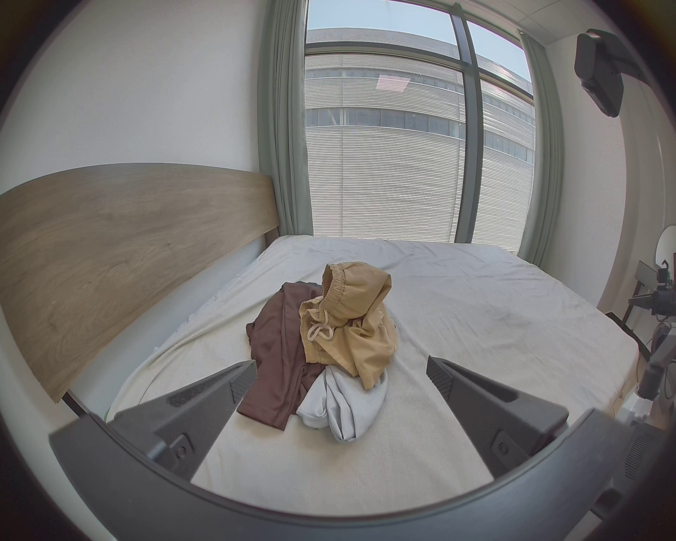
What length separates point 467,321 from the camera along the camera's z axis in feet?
1.611

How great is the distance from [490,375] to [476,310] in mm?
276

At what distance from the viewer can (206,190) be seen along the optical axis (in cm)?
59.5

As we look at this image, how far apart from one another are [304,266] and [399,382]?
650 millimetres

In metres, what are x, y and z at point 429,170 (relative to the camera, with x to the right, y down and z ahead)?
(0.768, -0.853, 1.322)

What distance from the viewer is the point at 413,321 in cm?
51.3

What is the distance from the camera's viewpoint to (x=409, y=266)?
892 millimetres

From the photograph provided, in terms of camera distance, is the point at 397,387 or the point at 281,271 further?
the point at 281,271

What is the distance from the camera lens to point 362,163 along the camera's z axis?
4.365 feet

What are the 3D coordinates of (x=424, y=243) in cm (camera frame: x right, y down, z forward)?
(65.6, -21.1, 129.9)

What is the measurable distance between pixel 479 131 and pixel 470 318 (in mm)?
1567

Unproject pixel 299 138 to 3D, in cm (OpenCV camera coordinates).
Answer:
(-26.9, -92.5, 109.0)

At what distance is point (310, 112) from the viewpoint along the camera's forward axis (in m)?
1.178

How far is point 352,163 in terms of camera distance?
133.4 cm

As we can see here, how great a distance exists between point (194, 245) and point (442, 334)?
85.5 centimetres

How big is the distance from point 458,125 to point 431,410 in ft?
6.445

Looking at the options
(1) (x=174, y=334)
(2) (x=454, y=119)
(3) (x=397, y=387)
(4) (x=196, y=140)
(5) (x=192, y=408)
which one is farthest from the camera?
(2) (x=454, y=119)

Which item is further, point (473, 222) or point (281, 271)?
point (473, 222)

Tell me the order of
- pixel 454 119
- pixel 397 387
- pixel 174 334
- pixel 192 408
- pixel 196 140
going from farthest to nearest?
pixel 454 119 > pixel 196 140 > pixel 174 334 > pixel 397 387 > pixel 192 408

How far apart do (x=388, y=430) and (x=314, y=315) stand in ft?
0.853

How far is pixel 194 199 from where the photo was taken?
534 mm

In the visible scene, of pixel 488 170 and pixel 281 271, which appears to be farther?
pixel 488 170

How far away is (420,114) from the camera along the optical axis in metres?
1.135
